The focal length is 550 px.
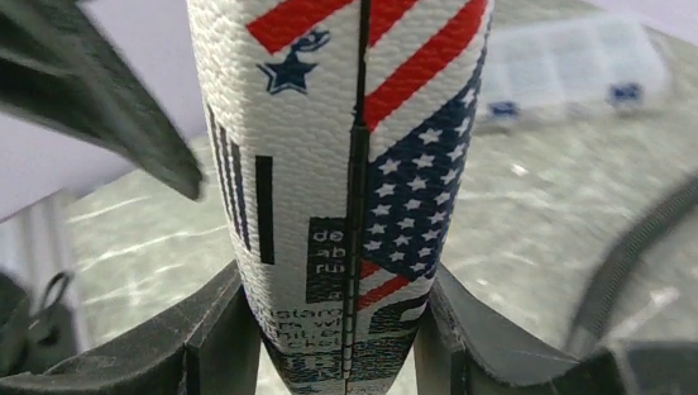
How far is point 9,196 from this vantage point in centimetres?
67.8

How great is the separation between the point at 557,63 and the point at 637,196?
0.565 feet

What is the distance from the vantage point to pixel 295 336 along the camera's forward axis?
103 mm

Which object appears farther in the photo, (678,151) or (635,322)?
(678,151)

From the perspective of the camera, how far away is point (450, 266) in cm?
48.1

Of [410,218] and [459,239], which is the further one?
[459,239]

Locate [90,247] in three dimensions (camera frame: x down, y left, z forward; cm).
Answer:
(5.6, 28.8, 61.7)

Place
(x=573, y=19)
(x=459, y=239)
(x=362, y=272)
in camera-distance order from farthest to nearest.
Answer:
(x=573, y=19), (x=459, y=239), (x=362, y=272)

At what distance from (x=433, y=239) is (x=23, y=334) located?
16.97 inches

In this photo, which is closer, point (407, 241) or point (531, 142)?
point (407, 241)

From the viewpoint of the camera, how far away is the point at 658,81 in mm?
518

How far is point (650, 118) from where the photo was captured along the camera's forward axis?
54.2cm

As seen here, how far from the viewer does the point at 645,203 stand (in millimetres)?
475

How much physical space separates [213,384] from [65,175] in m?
0.686

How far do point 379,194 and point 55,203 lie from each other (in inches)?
28.09

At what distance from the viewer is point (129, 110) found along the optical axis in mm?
125

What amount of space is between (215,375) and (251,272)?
21 millimetres

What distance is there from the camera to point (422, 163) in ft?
0.244

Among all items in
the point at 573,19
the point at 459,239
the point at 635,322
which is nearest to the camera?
the point at 635,322

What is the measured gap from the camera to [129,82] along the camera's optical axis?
12.4 cm

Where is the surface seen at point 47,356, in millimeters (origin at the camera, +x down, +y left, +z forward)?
(136, 259, 475)

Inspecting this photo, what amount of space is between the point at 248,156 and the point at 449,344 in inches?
1.77

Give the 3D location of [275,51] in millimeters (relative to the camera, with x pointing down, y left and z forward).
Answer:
(-16, 8, 61)
